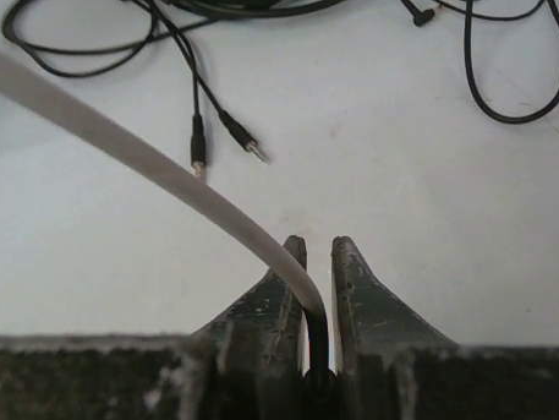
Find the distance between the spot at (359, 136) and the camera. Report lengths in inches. 11.0
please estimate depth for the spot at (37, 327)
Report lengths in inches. 9.7
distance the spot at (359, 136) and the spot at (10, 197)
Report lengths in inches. 7.6
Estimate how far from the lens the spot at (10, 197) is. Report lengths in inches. 11.7
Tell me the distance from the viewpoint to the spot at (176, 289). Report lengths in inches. 9.6
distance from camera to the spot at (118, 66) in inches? 13.7
